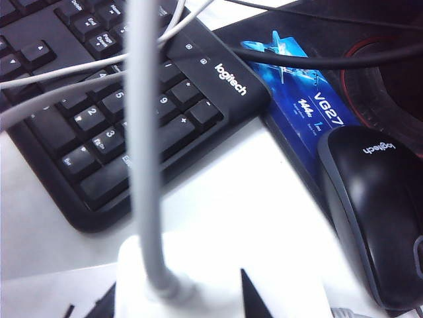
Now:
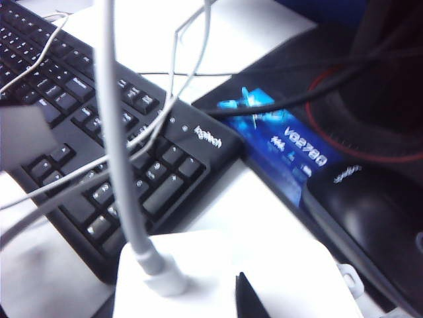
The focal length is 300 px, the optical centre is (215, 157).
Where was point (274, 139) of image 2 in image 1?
[302, 103]
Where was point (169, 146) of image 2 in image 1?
[181, 80]
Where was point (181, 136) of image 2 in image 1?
[197, 69]
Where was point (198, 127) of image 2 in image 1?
[220, 65]
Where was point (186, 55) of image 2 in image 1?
out of view
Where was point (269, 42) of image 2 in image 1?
out of view
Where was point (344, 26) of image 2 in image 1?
out of view
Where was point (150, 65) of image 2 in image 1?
out of view
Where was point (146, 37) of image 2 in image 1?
out of view
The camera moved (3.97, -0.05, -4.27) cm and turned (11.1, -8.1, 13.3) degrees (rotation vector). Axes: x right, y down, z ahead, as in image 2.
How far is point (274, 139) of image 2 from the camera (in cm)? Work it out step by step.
Match in image 1: (302, 103)
Lens distortion: small
Without the rotation = (302, 103) rotated by (-11.1, 8.1, -13.3) degrees = (339, 136)
Disparity in x = 339 - 274 = 65 px
Pixels from centre = 339 - 215 = 124 px
Depth = (focal length * move right - pixels from centre * move ahead) / disparity = (300 * 3.97 - 124 * (-4.27)) / 65 = (1191 - (-529.48)) / 65 = 1720.48 / 65 = 26.5 cm
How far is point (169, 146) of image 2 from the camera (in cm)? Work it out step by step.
Match in image 1: (181, 80)
Lens distortion: small
Without the rotation = (181, 80) rotated by (-11.1, 8.1, -13.3) degrees = (214, 144)
Disparity in x = 214 - 169 = 45 px
Pixels from centre = 214 - 215 = -1 px
Depth = (focal length * move right - pixels from centre * move ahead) / disparity = (300 * 3.97 - (-1) * (-4.27)) / 45 = (1191 - 4.27) / 45 = 1186.73 / 45 = 26.4 cm
